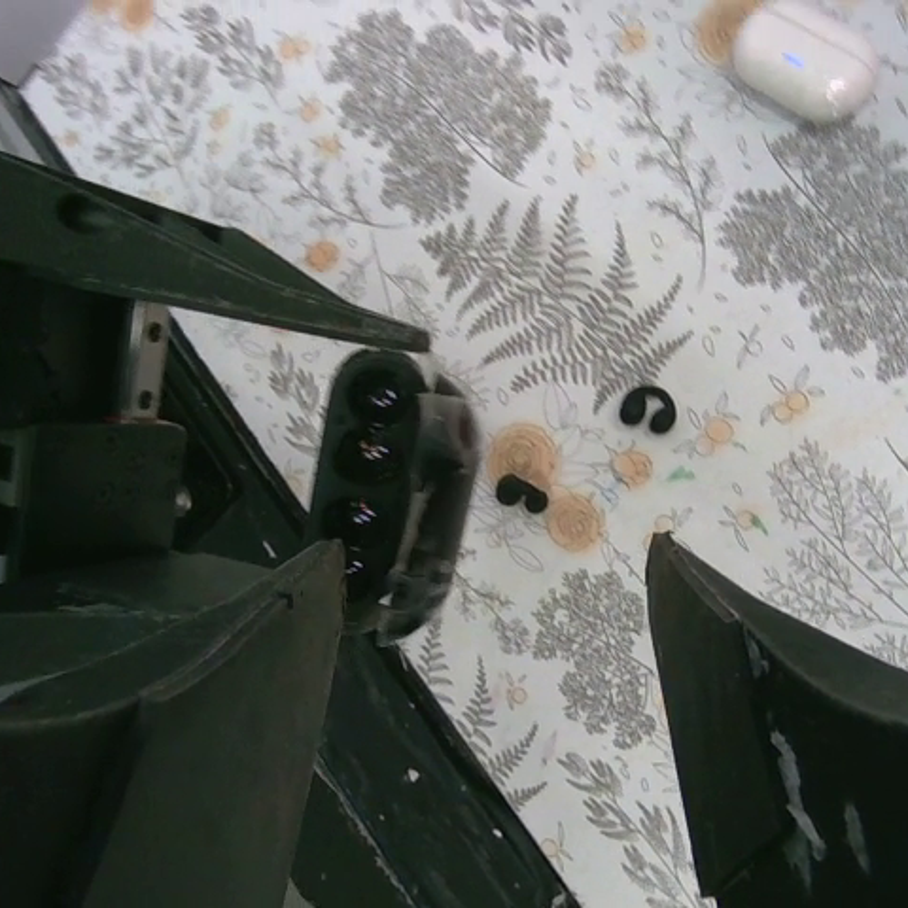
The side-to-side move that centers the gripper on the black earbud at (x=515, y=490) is 0.7 cm right.
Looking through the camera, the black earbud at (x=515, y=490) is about 36.4 cm away.
